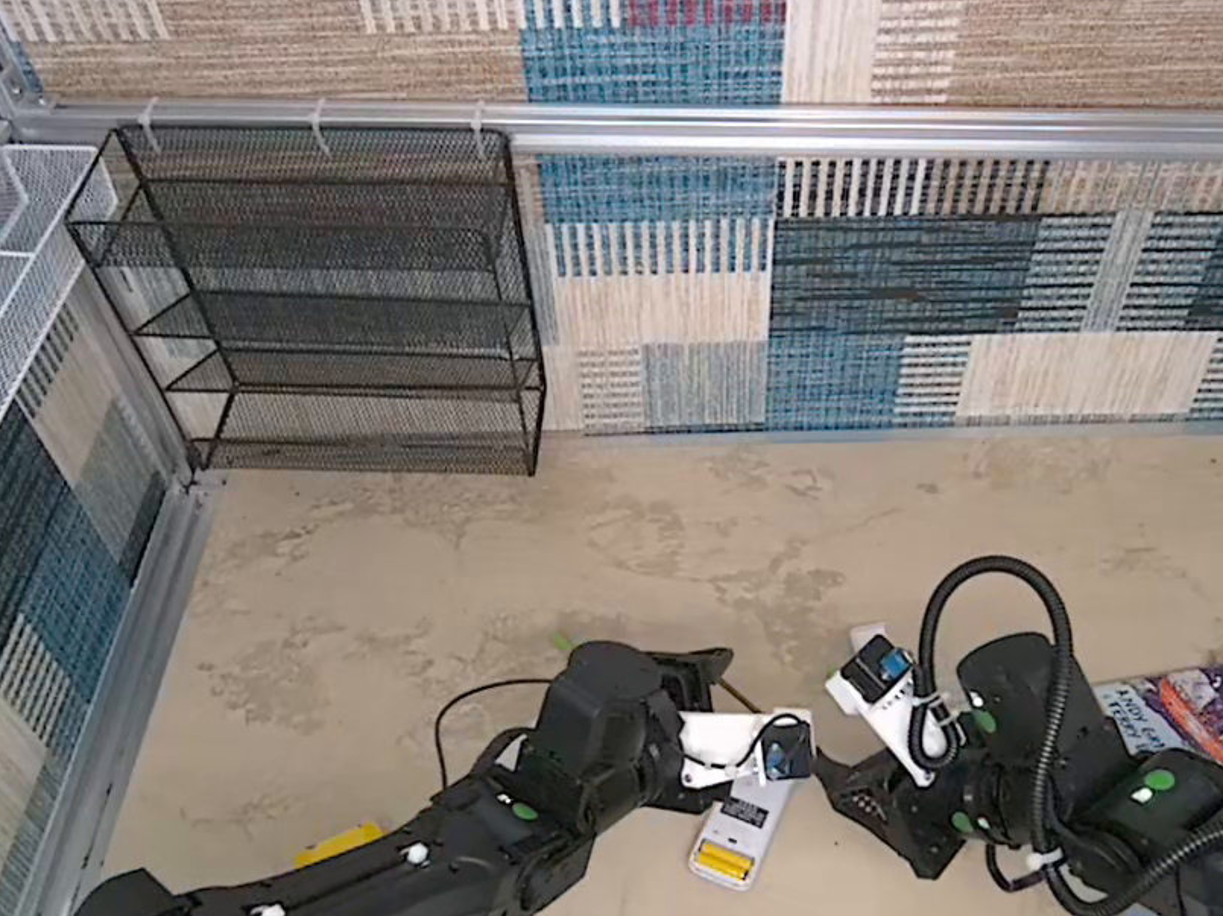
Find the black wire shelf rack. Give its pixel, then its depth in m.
(298, 300), 1.130 m
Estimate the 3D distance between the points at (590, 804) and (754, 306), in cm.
63.3
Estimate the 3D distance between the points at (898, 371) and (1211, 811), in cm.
71.7
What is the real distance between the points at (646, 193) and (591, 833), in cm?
62.1
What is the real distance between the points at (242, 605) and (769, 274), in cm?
60.7
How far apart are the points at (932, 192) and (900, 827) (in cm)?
61.3
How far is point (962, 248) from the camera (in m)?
1.111
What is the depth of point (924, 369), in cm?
122.4
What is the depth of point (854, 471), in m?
1.223
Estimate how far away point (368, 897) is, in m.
0.540
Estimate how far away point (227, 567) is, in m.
1.142
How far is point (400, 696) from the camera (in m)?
1.042
